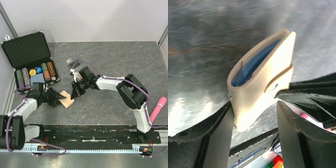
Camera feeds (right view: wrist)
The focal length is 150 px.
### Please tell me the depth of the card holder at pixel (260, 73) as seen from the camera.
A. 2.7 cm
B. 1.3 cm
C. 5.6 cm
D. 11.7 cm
D

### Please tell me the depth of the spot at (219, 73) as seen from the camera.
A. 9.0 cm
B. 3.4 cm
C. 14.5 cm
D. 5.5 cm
C

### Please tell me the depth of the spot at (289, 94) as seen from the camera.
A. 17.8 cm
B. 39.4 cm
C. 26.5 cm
A

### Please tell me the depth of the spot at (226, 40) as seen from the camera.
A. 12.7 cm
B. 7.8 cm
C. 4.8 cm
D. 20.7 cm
A

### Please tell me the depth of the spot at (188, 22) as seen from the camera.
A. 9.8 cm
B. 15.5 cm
A

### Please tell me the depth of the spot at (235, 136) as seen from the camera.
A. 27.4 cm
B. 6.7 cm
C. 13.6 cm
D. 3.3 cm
A

